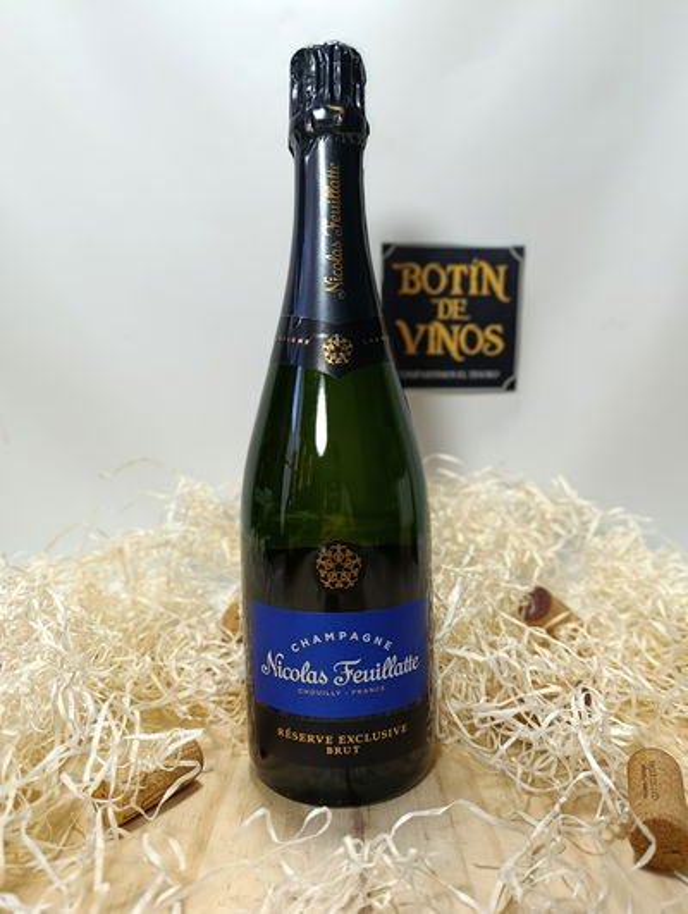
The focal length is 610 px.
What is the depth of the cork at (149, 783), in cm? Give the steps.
Opposite edges: (96, 806), (203, 752)
Real size ≈ 5.0 cm
Size in the image = √((203 - 96)² + (806 - 752)²) = 120 px
Depth = focal length × real size / size in the image = 610 × 5.0 / 120 = 25.4 cm
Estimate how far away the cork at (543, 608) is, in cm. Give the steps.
Opposite edges: (526, 594), (562, 624)
Real size ≈ 3.0 cm
Size in the image = √((562 - 526)² + (624 - 594)²) = 47 px
Depth = focal length × real size / size in the image = 610 × 3.0 / 47 = 38.9 cm
